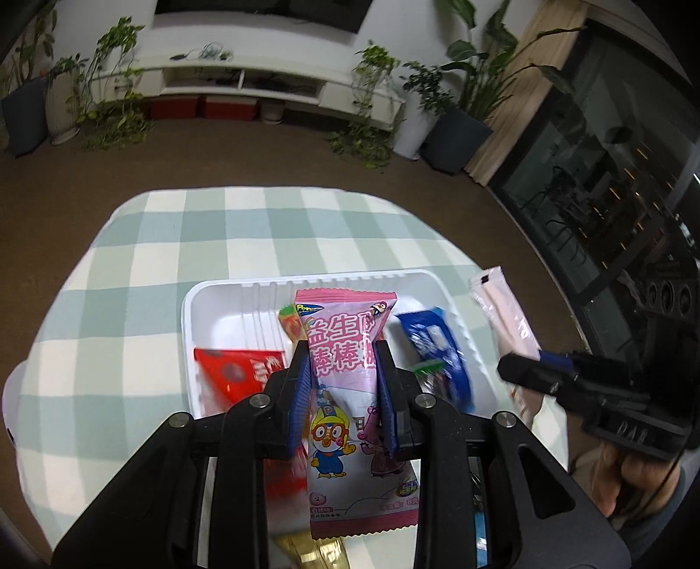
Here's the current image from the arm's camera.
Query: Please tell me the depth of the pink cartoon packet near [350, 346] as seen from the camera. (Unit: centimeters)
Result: 10.9
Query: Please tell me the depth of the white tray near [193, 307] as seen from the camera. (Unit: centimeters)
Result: 21.6
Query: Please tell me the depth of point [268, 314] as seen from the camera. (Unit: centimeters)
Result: 27.3
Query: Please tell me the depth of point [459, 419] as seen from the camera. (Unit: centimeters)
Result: 6.6
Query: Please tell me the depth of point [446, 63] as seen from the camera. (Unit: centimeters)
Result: 151.3
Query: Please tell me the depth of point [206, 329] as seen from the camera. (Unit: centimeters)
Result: 23.4
